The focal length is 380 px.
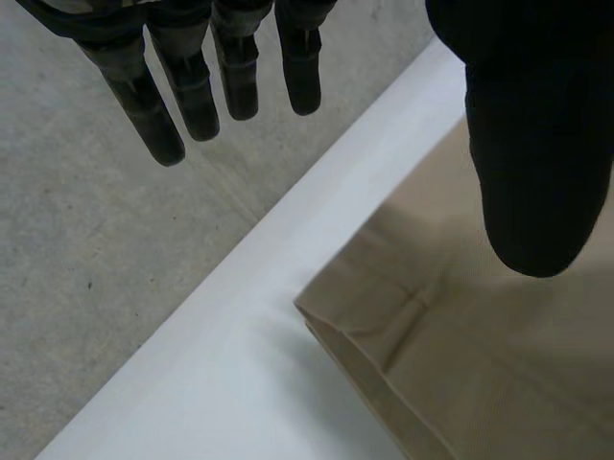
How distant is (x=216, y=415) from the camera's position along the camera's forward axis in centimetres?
31.8

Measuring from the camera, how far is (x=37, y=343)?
439 mm

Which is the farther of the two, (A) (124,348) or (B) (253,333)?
(A) (124,348)

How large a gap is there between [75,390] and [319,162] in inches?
17.80

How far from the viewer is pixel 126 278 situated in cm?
48.2

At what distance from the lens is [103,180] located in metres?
0.47

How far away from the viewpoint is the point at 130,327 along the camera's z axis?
0.48 meters

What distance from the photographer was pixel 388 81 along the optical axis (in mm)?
669

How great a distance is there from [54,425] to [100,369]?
0.07m

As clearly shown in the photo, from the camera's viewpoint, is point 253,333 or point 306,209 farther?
point 306,209

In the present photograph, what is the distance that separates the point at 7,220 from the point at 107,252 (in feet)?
0.36

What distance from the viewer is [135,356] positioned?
0.47 m

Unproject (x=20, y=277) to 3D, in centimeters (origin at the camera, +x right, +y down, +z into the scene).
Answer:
(-33.3, 5.1, 43.2)

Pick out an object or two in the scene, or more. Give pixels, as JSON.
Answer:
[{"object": "shorts", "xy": [460, 364]}]

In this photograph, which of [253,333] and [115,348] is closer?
[253,333]

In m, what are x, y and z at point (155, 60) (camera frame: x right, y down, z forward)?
(-0.202, -0.230, 0.497)

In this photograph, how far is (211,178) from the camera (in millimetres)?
531

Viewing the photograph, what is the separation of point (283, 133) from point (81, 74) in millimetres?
273
